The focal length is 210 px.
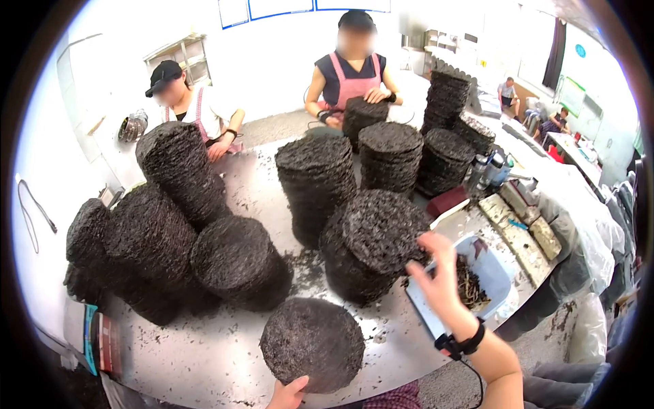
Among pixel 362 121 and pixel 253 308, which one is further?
pixel 362 121

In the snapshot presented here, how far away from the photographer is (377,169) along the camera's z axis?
0.617 meters

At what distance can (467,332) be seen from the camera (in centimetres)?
24.9

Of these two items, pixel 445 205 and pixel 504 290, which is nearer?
pixel 504 290

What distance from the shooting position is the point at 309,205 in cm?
51.9

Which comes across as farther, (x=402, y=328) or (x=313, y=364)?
(x=402, y=328)

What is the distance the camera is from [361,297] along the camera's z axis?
500 millimetres

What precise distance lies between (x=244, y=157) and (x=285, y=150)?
0.581 m

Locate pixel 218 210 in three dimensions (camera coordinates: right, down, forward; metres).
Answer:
(-0.356, 0.006, 0.592)

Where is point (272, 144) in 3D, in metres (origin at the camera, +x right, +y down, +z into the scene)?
(-0.332, -0.352, 1.098)

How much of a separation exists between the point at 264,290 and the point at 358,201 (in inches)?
11.56

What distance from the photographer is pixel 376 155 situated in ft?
1.901

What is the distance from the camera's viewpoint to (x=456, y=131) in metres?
0.729

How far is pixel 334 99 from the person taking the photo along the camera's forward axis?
1.054m

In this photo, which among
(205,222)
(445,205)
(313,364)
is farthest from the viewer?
(445,205)

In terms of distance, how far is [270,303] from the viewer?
49.4 centimetres

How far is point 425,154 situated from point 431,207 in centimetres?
19.6

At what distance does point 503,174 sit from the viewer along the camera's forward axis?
2.425ft

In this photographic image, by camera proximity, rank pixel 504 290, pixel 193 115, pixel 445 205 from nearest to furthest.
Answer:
pixel 504 290 < pixel 445 205 < pixel 193 115

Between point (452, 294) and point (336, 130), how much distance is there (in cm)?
85.9

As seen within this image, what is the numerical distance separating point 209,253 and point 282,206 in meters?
0.385

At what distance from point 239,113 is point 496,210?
1.337 metres

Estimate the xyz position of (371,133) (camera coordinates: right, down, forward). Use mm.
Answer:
(129, -238, 636)
